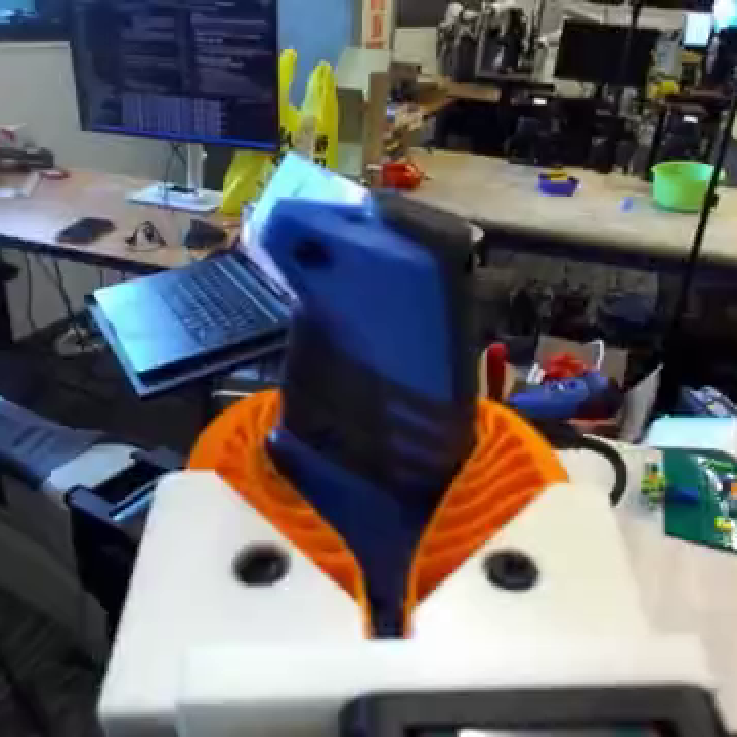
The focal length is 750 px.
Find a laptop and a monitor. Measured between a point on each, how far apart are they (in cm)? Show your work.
Laptop: pixel (193, 320), depth ≈ 110.4 cm
Monitor: pixel (588, 60), depth ≈ 451.5 cm
Offset in the image plane ≈ 237.2 cm
Depth offset = 451.5 − 110.4 = 341.1 cm
Distance = √(offset in the image plane² + depth offset²) = √(237.2² + 341.1²) = 415.5 cm
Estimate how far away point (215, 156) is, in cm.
222.9
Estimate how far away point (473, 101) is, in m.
3.986
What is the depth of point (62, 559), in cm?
43.4
